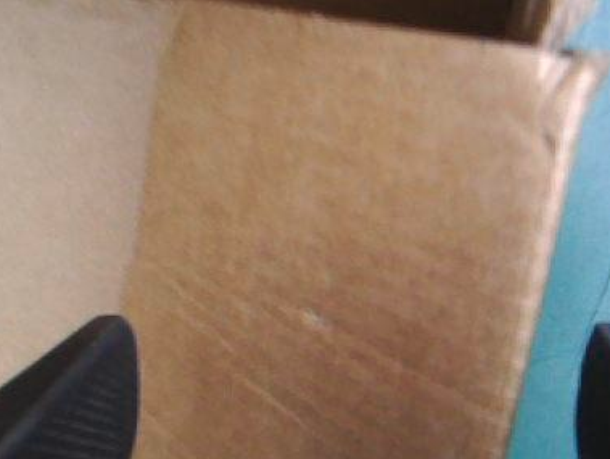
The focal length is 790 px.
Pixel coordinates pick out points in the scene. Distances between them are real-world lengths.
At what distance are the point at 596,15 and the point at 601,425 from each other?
128 millimetres

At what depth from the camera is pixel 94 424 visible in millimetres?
107

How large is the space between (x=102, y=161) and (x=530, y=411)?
13.9 centimetres

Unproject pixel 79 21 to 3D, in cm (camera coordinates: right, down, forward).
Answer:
(-6.3, -5.8, 22.3)

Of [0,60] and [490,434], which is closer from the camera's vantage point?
[490,434]

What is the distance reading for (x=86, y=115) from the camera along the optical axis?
228mm

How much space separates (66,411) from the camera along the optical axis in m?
0.10

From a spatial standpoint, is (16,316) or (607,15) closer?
(607,15)

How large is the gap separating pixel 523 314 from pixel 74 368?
6.1 cm

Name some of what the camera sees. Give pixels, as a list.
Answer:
- wall panel [333, 223]

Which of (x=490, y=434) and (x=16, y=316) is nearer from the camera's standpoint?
(x=490, y=434)

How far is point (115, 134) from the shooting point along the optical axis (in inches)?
8.95

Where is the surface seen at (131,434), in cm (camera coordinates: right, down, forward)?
(-2.6, 3.0, 12.3)

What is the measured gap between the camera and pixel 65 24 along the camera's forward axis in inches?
8.82

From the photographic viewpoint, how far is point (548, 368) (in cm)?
22.0

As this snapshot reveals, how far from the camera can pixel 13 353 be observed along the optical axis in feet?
0.79

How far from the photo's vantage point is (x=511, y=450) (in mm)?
226

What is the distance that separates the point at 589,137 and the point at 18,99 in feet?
0.52
